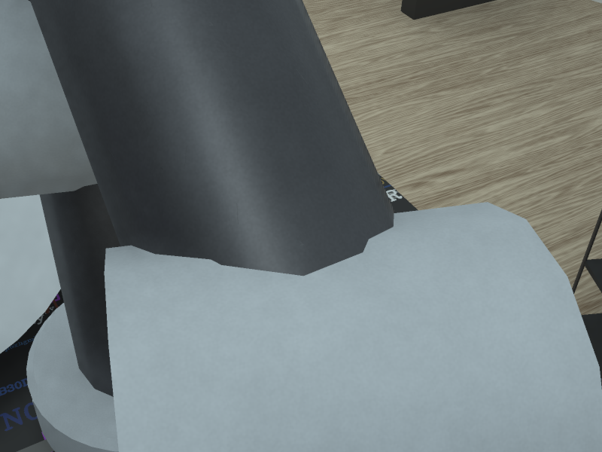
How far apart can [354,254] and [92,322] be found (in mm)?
200

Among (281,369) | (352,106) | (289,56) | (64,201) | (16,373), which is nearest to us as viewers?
(281,369)

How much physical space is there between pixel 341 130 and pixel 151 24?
0.171 ft

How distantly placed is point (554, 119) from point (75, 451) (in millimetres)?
2195

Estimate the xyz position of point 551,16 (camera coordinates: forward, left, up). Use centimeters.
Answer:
(289.4, -94.4, 78.9)

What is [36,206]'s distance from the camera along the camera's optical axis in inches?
20.19

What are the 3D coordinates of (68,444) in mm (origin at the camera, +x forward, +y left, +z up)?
(366, 110, -104)

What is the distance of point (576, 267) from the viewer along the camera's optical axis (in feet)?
5.986

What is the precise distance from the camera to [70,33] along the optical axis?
191 millimetres

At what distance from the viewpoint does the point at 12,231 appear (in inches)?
19.81

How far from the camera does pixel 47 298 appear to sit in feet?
1.440

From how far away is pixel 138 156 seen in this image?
0.597ft

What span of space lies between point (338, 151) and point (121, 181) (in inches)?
2.09

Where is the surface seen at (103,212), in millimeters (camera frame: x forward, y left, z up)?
(297, 76, 5)

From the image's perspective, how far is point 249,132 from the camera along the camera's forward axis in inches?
6.96

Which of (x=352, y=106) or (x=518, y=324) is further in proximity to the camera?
(x=352, y=106)

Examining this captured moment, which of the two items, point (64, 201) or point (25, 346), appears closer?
point (64, 201)

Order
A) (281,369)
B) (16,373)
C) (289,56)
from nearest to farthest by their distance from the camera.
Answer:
(281,369)
(289,56)
(16,373)

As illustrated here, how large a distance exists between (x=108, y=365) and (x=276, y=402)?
8.85 inches

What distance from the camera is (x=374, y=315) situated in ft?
0.535

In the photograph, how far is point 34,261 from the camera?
475 millimetres

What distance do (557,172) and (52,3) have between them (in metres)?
2.072
